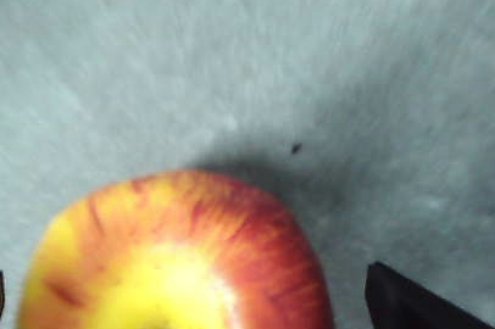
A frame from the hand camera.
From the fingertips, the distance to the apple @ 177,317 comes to 2.3 cm.
